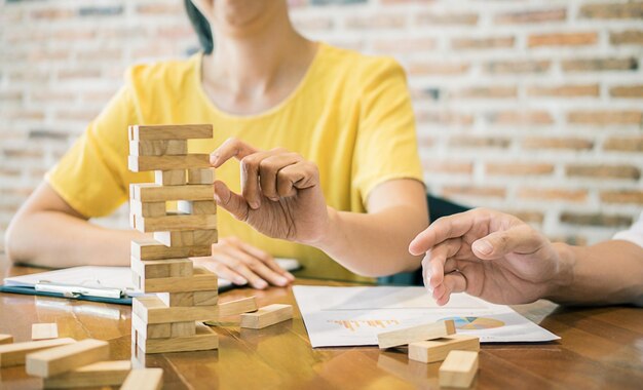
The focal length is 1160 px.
[request] Estimate the distance from the camera to the wooden block at (175, 223).
[reply] 0.98 metres
[request] How far does the camera sit from the yellow t-shirt?
[reply] 1.62 metres
[request] Out of the white paper at (404, 312) and the wooden block tower, which one is the farther away?
[reply] the white paper
